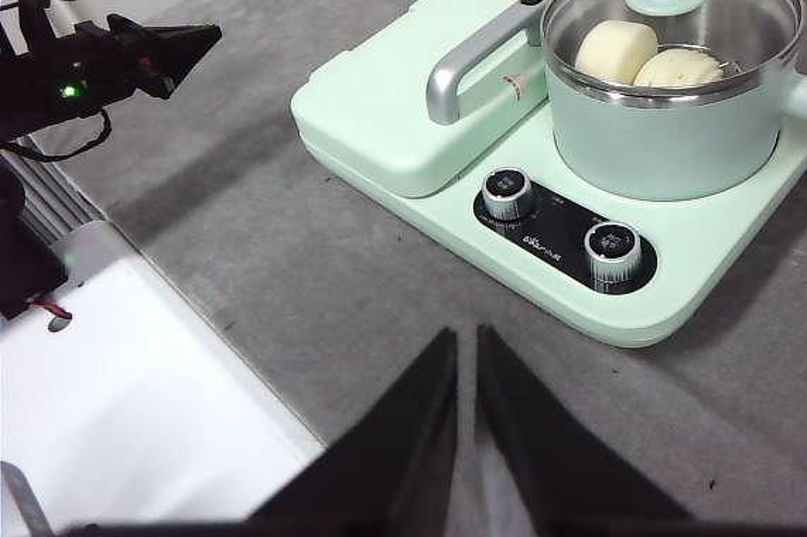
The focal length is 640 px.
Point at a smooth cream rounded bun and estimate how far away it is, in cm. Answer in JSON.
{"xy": [616, 48], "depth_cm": 42.6}
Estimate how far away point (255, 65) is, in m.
0.743
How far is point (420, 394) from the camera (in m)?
0.094
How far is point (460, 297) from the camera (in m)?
0.461
